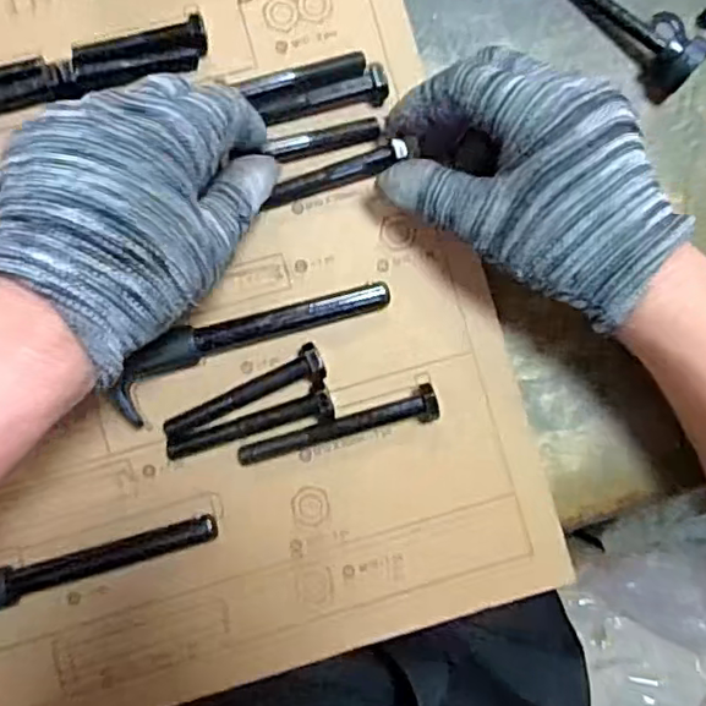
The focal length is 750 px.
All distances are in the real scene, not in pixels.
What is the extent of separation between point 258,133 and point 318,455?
0.474 feet

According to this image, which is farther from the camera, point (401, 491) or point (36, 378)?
point (401, 491)

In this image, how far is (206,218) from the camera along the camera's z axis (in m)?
0.275

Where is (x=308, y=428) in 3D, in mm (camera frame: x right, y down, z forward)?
(-20, 34, 340)

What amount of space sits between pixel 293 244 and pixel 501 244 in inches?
3.86

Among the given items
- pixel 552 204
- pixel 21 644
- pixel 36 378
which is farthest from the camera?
pixel 21 644

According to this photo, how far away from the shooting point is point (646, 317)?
0.289m

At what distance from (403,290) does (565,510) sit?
130mm

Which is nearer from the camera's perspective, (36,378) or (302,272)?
(36,378)

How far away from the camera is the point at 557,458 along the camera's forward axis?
35.5 centimetres

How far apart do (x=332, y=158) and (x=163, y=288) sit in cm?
12.1

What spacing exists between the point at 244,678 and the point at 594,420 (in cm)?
19.8

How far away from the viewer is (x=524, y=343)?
35.7 cm

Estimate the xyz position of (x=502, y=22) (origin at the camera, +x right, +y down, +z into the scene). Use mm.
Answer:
(72, -160, 357)

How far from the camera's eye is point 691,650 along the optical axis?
3.770ft

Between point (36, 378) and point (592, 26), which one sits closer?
point (36, 378)

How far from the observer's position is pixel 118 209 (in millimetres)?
246

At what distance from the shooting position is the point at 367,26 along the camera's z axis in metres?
0.346

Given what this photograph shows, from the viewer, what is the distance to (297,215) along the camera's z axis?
34.4 centimetres

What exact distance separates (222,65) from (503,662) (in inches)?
13.54

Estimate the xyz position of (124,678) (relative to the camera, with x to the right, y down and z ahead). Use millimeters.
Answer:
(-100, 142, 331)

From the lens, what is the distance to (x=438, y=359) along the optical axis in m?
0.346

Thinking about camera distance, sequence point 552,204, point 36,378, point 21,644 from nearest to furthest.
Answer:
point 36,378, point 552,204, point 21,644
